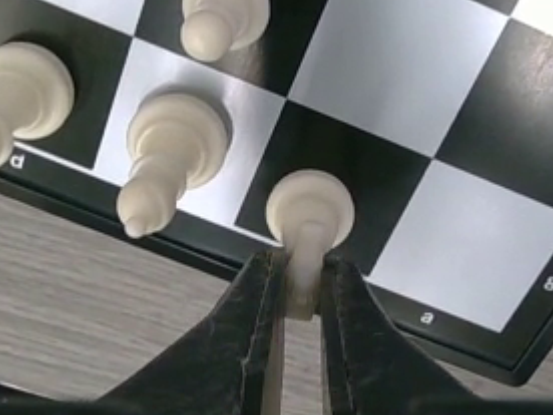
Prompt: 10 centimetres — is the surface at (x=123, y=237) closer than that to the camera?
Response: No

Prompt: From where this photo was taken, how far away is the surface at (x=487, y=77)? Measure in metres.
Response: 0.146 metres

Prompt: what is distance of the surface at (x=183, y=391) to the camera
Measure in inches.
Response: 3.3 inches

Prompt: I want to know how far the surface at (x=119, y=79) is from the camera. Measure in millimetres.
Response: 155 millimetres

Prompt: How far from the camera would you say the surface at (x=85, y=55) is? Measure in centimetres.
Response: 15.3 centimetres

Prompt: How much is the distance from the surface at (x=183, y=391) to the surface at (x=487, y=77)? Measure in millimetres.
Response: 91 millimetres

